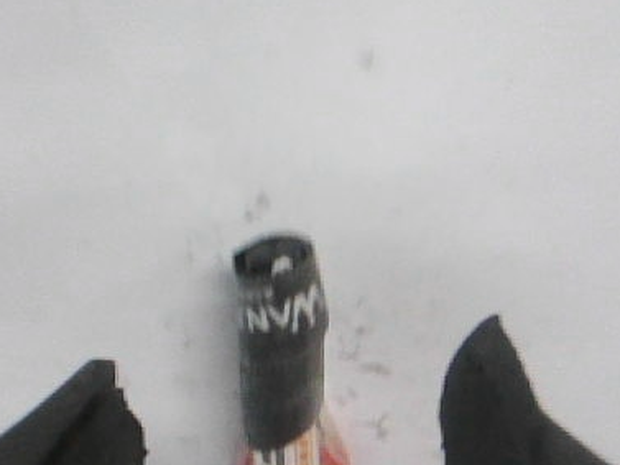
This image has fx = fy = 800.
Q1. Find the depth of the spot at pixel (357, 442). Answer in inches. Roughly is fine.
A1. 8

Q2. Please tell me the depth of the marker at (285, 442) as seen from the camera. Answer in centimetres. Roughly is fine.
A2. 18

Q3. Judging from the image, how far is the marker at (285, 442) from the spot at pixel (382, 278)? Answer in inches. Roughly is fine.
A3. 2

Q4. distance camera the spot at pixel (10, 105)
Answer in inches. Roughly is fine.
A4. 7

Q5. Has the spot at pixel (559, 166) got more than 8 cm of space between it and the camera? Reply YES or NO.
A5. YES

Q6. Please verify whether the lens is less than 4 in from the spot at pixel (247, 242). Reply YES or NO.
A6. NO

